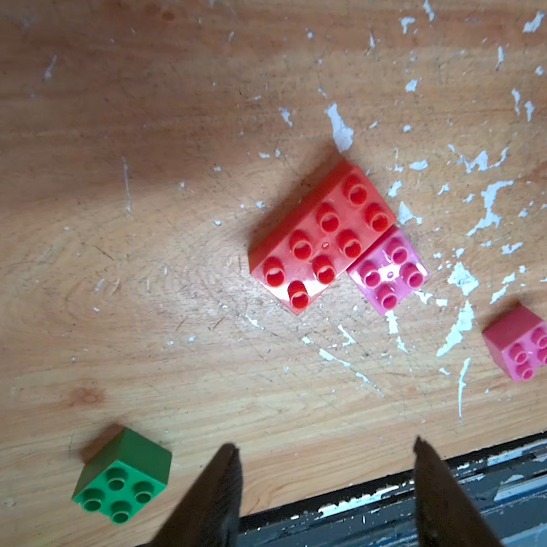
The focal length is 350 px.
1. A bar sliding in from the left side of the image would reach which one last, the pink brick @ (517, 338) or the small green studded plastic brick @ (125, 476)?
the pink brick
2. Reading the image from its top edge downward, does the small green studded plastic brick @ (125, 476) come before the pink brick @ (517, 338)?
no
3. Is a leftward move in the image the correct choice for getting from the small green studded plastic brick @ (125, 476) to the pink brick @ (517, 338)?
no
